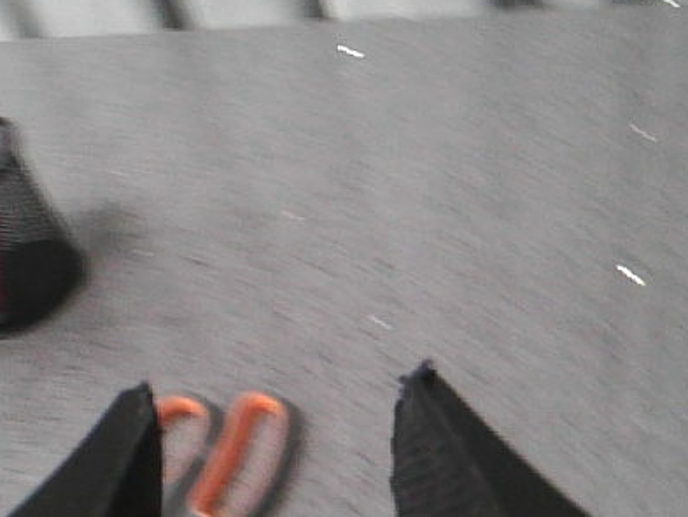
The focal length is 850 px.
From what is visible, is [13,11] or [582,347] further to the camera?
[13,11]

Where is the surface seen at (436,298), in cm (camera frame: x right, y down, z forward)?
(4.6, 2.0, 43.2)

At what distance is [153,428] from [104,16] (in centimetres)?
70.8

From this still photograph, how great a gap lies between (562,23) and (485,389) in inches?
12.36

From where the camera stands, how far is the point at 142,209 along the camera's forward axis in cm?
54.4

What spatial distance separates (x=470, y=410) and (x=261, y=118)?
512 millimetres

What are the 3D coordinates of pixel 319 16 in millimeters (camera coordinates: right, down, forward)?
(-20, -201, 703)

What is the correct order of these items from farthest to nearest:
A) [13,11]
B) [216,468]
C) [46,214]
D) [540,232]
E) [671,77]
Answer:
[13,11] → [671,77] → [46,214] → [540,232] → [216,468]

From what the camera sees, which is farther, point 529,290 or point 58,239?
point 58,239

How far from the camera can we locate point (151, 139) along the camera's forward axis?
0.60 metres

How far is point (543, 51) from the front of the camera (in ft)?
1.89

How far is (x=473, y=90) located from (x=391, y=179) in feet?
0.32

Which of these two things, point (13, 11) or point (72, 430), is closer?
point (72, 430)

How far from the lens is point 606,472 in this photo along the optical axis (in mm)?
346

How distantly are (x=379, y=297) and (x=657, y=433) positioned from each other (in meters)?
0.14

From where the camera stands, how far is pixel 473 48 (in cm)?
59.8

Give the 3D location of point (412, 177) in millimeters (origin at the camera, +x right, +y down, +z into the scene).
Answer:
(40, -48, 507)

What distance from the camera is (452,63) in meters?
0.59

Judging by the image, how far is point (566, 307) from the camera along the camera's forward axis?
0.41 m

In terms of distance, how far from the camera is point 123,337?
460 millimetres

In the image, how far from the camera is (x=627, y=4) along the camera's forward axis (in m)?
0.59

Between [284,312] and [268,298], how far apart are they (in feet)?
0.05

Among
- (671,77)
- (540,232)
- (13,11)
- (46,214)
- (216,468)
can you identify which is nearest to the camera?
(216,468)
